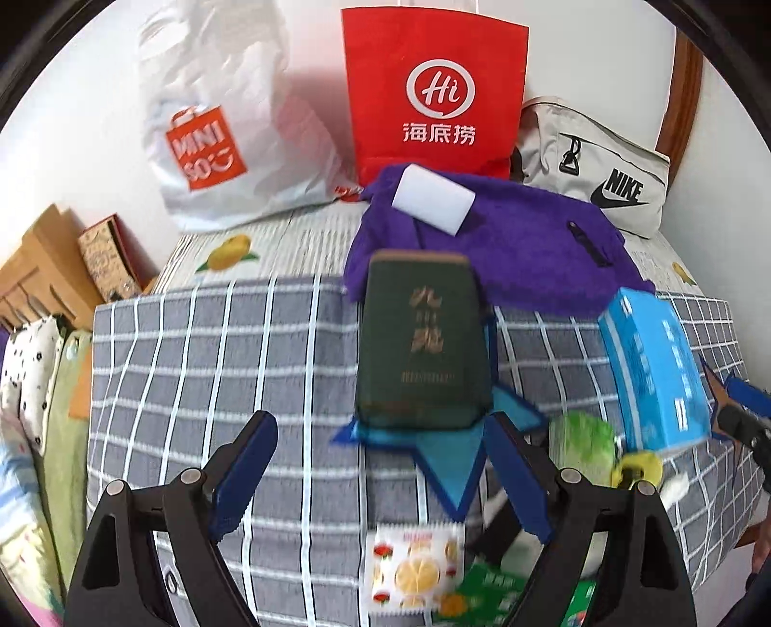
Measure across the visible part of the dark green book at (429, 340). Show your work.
Actual size ≈ 7.7 cm
Edges: (359, 338), (484, 342)
Size in the image = sqrt((484 - 359)^2 + (342 - 338)^2) = 125 px
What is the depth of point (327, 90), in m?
0.337
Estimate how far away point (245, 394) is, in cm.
21.7
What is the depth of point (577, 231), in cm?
33.6
